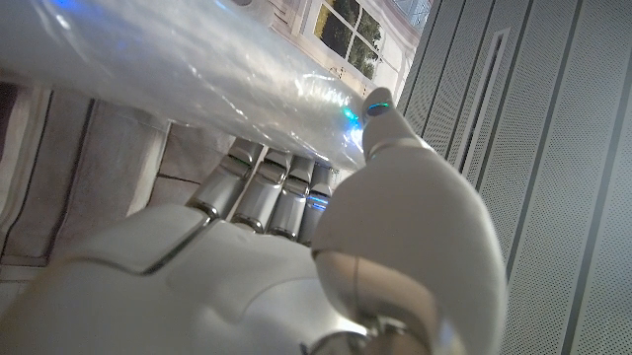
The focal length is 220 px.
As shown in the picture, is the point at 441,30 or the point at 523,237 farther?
the point at 441,30

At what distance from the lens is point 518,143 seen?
3.586 ft

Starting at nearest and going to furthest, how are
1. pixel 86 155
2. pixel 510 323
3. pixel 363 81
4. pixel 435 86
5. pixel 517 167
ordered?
1. pixel 86 155
2. pixel 363 81
3. pixel 510 323
4. pixel 517 167
5. pixel 435 86

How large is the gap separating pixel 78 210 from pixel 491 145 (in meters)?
1.61

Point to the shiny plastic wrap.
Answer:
(197,68)

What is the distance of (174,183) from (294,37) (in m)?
0.44

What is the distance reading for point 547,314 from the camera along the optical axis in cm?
85.1

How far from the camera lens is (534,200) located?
982mm

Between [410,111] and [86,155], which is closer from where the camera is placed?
[86,155]

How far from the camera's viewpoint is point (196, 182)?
50.5cm

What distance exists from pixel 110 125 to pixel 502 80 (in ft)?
5.70

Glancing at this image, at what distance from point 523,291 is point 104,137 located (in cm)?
145.9

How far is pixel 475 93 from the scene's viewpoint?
1.33m

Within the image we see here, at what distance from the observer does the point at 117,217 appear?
42.8cm

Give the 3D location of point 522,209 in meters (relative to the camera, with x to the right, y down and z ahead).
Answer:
(0.966, 0.113, 1.002)

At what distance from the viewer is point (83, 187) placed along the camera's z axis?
0.40m

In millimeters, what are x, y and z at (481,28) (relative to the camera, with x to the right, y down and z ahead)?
(1115, -942, 1439)

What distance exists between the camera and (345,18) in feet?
2.08
